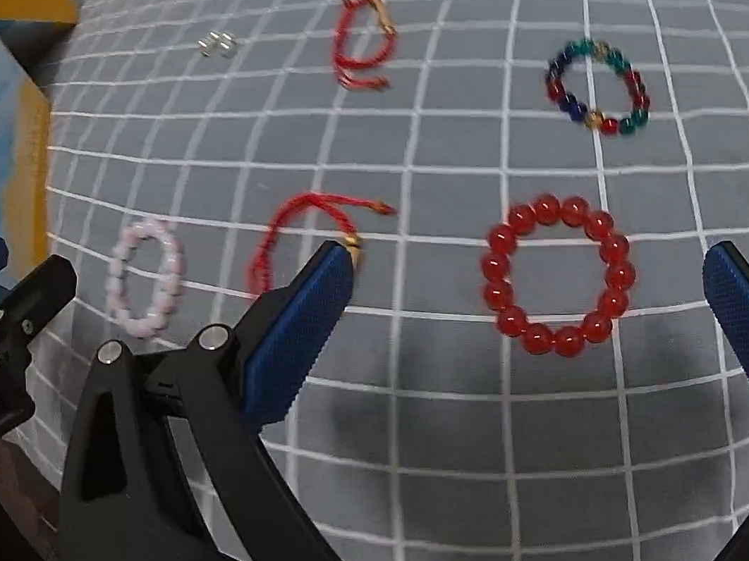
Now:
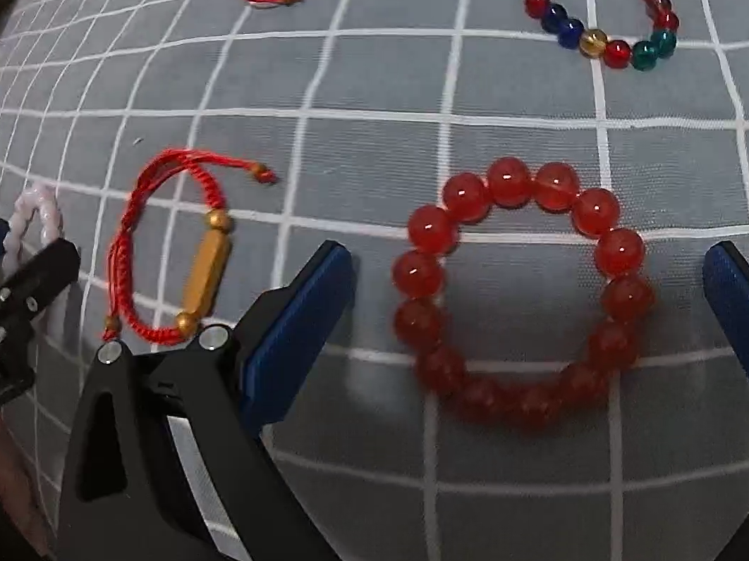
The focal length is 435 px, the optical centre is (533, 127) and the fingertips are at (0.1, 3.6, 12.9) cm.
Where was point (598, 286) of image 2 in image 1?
[603, 268]
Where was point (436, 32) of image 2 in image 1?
[490, 113]
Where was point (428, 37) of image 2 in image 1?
[485, 117]
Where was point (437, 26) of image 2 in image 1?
[490, 108]
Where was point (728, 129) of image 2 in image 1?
[682, 171]
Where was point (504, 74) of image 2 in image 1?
[538, 141]
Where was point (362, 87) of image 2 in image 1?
[445, 151]
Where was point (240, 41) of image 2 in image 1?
[343, 115]
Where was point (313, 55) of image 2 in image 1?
[405, 128]
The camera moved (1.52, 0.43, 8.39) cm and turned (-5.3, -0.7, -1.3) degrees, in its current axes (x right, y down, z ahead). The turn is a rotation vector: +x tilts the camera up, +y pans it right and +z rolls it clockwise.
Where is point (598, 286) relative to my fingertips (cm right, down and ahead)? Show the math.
Same point in image 1: (603, 268)
Lens distortion: small
Corrected for the turn = (603, 268) rotated by (5.3, 0.7, 1.3) degrees = (604, 226)
Parallax in y = 226 - 286 = -60 px
Pixels from centre = 226 - 127 = 99 px
Depth = (focal length · move down - pixels from centre · move ahead) / parallax = (435 · 0.43 - 99 · 8.39) / (-60) = (187.05 - 830.61) / (-60) = -643.56 / (-60) = 10.7 cm
Right of the camera ≈ 1.7 cm
Down from the camera ≈ 4.1 cm
From the fingertips = (right, down, depth) - fingertips = (1.7, 4.1, 10.7) - (0.1, 3.6, 12.9) = (1.6, 0.5, -2.2) cm
Between the fingers? yes
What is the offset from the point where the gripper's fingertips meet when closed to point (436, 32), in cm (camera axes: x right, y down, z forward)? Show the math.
Same point in image 1: (490, 113)
Lens distortion: small
Corrected for the turn = (490, 113) rotated by (5.3, 0.7, 1.3) degrees = (496, 72)
Parallax in x = 496 - 436 = 60 px
Pixels from centre = 496 - 533 = -37 px
Depth = (focal length · move right - pixels from centre · move ahead) / parallax = (435 · 1.52 - (-37) · 8.39) / 60 = (661.2 - (-310.43)) / 60 = 971.63 / 60 = 16.2 cm
Right of the camera = (x - centre x) · depth / focal length = (436 - 533) · 16.2 / 435 = -3.6 cm
Down from the camera = (y - centre y) · depth / focal length = (32 - 127) · 16.2 / 435 = -3.5 cm
From the fingertips = (right, down, depth) - fingertips = (-3.6, -3.5, 16.2) - (0.1, 3.6, 12.9) = (-3.7, -7.1, 3.3) cm
Between the fingers? no
